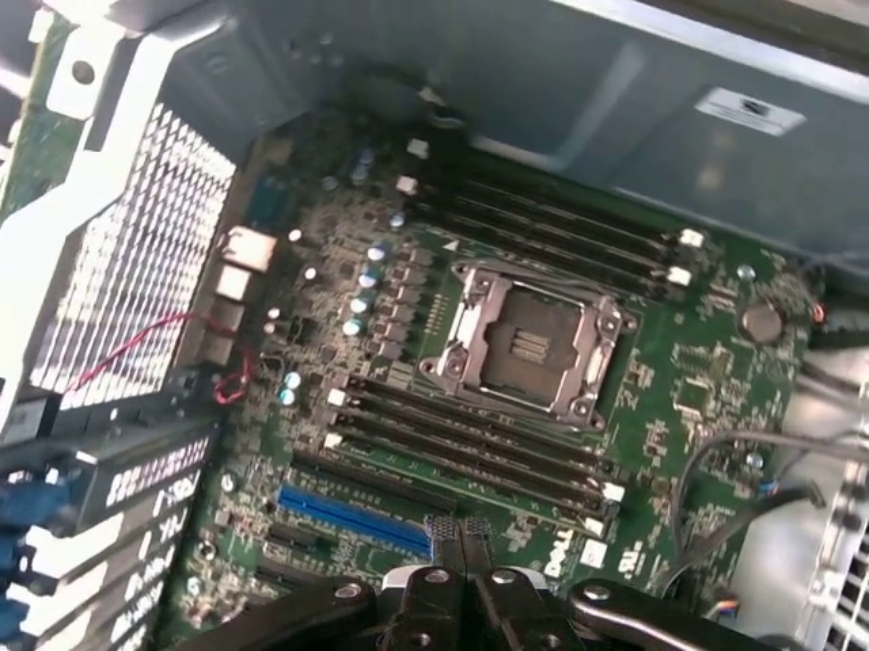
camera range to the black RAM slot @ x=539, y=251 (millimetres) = 284
